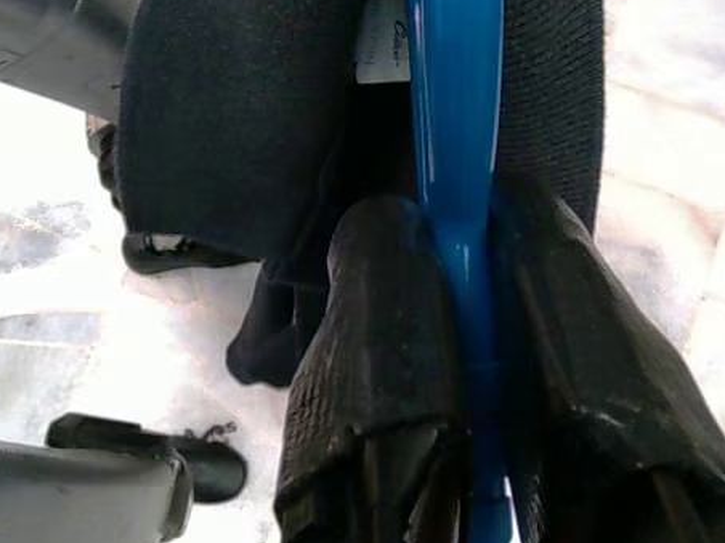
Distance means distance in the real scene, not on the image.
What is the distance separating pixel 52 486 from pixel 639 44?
816 millimetres

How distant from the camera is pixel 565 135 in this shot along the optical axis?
10.6 cm

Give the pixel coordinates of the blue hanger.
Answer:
(454,106)

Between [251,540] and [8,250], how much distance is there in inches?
17.52

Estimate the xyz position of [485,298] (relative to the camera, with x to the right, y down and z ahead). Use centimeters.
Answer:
(1.5, 0.3, 7.9)

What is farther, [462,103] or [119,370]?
[119,370]

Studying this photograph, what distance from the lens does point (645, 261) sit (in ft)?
2.478

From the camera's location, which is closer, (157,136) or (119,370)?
(157,136)

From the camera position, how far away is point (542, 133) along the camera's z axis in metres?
0.104

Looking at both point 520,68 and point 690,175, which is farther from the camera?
point 690,175

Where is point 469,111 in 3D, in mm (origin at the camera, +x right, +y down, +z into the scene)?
(13, -19, 76)

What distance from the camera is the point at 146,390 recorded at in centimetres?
72.1

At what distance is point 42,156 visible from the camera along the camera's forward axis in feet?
2.579

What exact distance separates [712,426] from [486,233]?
1.36 inches

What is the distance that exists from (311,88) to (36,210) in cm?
76.7

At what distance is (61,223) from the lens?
774mm

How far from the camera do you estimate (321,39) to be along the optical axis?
0.106 metres

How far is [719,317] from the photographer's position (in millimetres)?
737
